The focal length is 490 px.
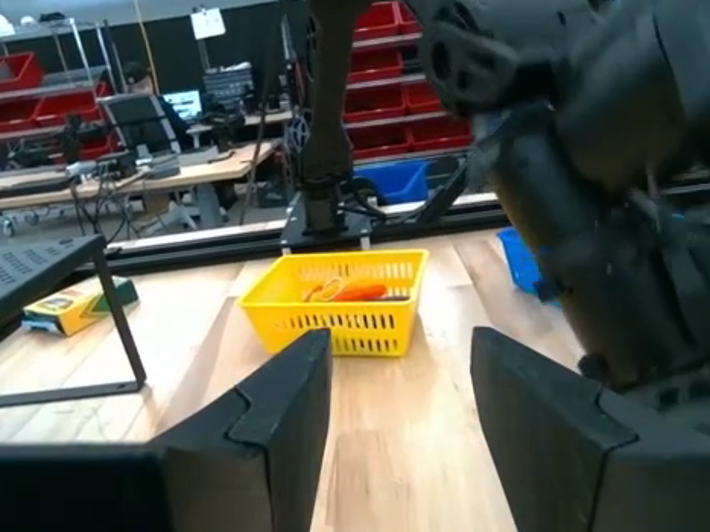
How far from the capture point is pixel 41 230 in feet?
11.734

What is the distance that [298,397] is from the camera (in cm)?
7.4

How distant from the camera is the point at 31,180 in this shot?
7.191 ft

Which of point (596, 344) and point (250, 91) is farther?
point (250, 91)

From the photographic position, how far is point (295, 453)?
7.3 centimetres

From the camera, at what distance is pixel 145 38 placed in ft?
13.419

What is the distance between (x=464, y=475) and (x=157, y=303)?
1.442 feet

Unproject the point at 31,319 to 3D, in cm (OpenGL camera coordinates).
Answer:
(-36.4, -6.1, -55.2)

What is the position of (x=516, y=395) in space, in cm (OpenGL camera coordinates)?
(2.7, -2.2, -8.2)

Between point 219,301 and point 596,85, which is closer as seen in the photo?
point 596,85

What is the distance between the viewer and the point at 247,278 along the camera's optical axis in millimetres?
628

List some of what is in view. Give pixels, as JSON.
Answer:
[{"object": "yellow tray", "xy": [342, 300]}]

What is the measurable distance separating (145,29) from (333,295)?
14.808ft

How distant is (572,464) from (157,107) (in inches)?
151.35

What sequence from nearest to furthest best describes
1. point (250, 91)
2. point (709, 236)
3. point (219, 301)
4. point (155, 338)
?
point (709, 236), point (155, 338), point (219, 301), point (250, 91)

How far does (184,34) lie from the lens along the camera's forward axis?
4.188 meters

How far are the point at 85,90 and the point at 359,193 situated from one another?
4083mm

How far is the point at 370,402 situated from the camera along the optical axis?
0.363 meters
